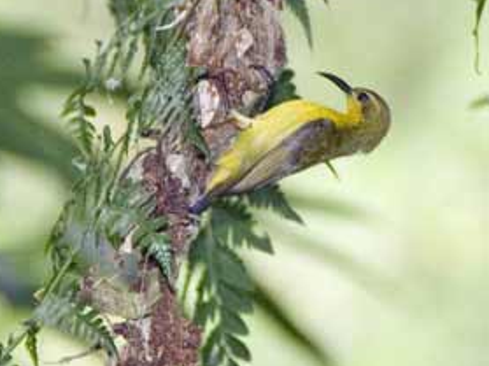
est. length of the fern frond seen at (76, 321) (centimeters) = 3
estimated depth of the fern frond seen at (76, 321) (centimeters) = 118
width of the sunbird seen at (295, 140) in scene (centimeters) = 3
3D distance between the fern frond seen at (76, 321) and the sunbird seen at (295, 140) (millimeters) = 212
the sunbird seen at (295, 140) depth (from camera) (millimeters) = 1353
